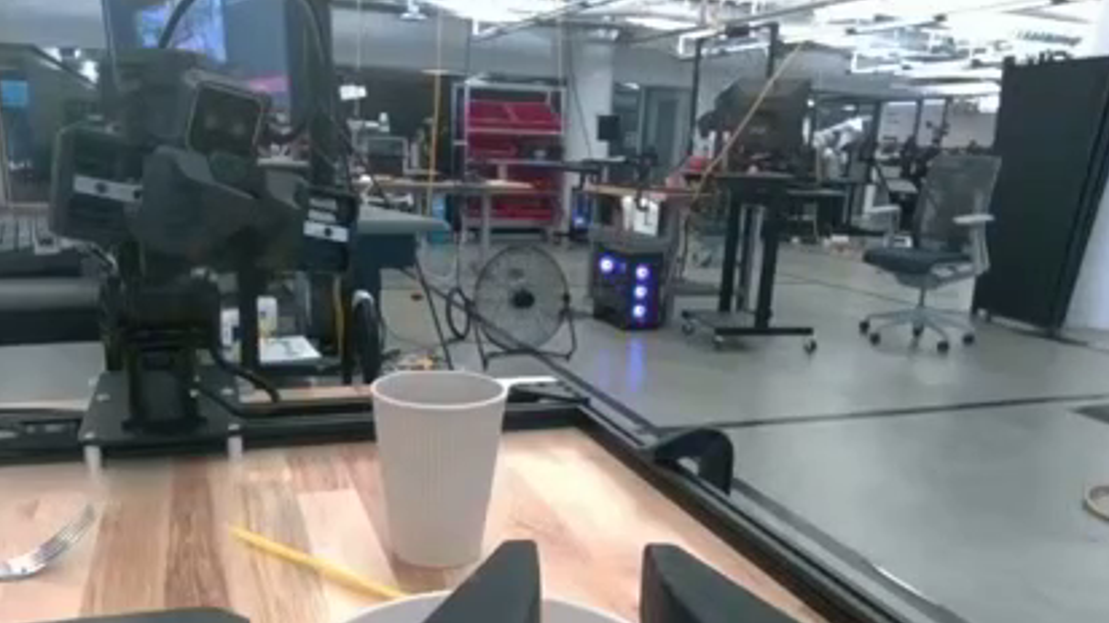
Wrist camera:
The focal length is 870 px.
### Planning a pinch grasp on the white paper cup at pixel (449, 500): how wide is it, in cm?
6.7cm

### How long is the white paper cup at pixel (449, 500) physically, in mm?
125mm

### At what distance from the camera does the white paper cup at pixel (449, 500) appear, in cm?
53.0cm

